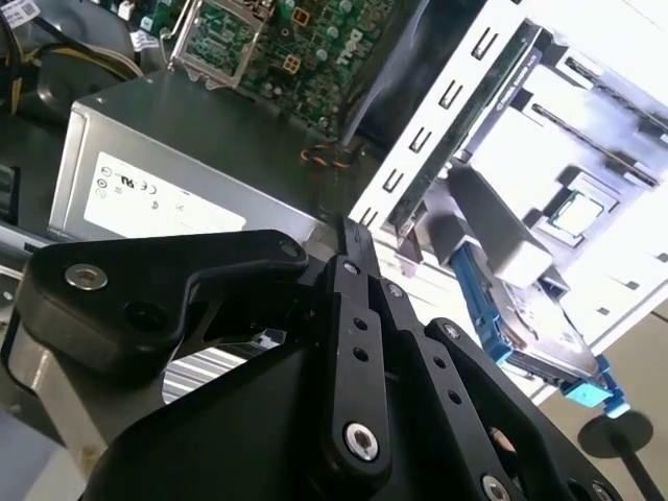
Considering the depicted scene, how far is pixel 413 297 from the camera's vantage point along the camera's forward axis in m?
0.442

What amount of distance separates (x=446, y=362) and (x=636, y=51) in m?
0.354

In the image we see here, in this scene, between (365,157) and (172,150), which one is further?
(365,157)

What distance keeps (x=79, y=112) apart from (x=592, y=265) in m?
0.455

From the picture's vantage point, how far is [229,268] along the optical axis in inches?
3.70

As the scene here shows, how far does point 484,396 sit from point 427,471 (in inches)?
1.38

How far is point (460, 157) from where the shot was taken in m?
0.286

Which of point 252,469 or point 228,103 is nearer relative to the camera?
point 252,469

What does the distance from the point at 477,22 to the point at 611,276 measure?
1.232 ft

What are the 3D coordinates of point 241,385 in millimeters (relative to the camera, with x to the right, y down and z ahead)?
(-16, 23, 71)

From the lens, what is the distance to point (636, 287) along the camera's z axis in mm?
435

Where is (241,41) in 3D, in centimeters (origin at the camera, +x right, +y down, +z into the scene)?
(-6.8, -15.4, 30.3)

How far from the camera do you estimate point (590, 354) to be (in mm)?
316

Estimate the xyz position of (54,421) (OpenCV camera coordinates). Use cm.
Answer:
(-4.6, 2.8, 6.7)

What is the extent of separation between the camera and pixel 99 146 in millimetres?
201

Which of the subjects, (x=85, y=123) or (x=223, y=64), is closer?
(x=85, y=123)

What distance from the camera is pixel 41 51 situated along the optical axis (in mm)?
297

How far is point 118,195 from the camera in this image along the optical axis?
21.5 centimetres

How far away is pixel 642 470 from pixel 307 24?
2.217 m

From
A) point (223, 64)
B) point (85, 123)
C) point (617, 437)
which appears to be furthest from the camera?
point (617, 437)

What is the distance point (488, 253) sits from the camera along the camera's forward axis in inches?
10.66

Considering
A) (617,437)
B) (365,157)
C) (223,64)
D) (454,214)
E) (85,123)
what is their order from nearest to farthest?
1. (85,123)
2. (365,157)
3. (223,64)
4. (454,214)
5. (617,437)

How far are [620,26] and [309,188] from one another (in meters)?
0.272
